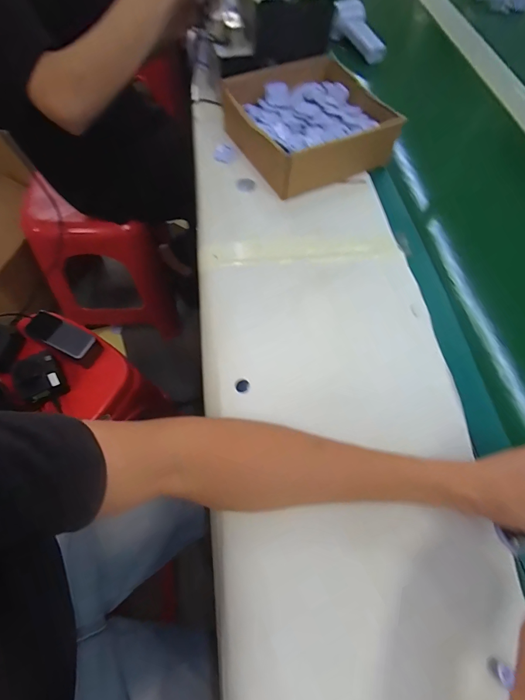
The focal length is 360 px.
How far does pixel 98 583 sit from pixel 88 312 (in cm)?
79.2

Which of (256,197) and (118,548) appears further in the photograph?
(256,197)

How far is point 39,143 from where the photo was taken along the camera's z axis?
5.000ft

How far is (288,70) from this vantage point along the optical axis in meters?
0.556

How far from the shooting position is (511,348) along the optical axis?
20.06 inches

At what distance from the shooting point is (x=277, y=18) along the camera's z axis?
1.681 ft

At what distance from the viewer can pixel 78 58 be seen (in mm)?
488

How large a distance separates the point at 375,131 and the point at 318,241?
0.162 metres

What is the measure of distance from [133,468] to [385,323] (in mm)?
325

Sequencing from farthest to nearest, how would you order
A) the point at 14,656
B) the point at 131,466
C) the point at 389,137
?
the point at 389,137
the point at 14,656
the point at 131,466

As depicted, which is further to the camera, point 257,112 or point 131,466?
point 257,112

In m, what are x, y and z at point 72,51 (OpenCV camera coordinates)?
(-0.254, -0.400, 0.479)

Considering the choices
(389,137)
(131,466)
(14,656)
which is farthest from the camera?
(389,137)

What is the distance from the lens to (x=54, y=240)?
33.05 inches

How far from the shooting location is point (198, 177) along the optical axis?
0.529 metres

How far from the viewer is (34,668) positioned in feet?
1.336

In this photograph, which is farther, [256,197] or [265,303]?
[256,197]

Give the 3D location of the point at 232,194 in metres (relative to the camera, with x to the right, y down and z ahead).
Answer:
(-0.042, -0.222, 0.513)

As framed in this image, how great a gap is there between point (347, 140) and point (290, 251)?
161mm

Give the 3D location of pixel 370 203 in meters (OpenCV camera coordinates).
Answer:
(0.156, -0.211, 0.515)

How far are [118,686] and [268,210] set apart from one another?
612 mm

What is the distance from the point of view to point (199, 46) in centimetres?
59.9

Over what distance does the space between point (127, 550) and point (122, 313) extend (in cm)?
78.5
